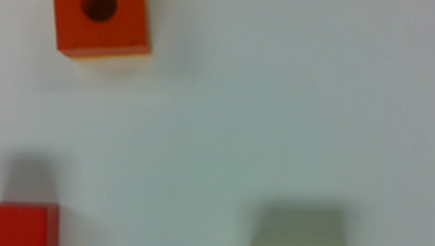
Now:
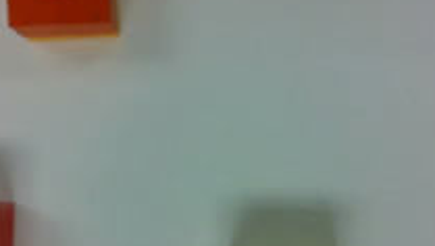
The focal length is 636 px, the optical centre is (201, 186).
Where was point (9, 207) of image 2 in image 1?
[56, 208]
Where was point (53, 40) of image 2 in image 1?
[93, 59]
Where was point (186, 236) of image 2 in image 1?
[211, 233]
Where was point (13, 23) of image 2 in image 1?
[61, 47]
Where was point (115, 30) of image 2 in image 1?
[149, 49]
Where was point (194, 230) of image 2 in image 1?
[219, 228]
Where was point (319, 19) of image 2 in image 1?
[331, 39]
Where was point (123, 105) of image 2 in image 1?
[155, 116]
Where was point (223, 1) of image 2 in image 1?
[245, 22]
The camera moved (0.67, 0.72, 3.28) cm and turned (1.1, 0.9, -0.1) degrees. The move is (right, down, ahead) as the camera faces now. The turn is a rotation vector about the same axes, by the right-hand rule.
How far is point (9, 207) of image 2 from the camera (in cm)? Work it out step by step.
Match in image 1: (56, 208)
Lens distortion: small
Without the rotation = (56, 208) rotated by (-1.1, -0.9, 0.1) degrees = (45, 220)
Parallax in x = 45 - 9 = 36 px
Pixels from centre = 45 - 201 = -156 px
Depth = (focal length * move right - pixels from centre * move ahead) / parallax = (636 * 0.67 - (-156) * 3.28) / 36 = (426.12 - (-511.68)) / 36 = 937.8 / 36 = 26.0 cm
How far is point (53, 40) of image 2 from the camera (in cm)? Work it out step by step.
Match in image 1: (93, 59)
Lens distortion: small
Without the rotation = (93, 59) rotated by (-1.1, -0.9, 0.1) degrees = (83, 71)
Parallax in y = 71 - 40 = 31 px
Pixels from centre = 71 - 186 = -115 px
Depth = (focal length * move down - pixels from centre * move ahead) / parallax = (636 * 0.72 - (-115) * 3.28) / 31 = (457.92 - (-377.2)) / 31 = 835.12 / 31 = 26.9 cm
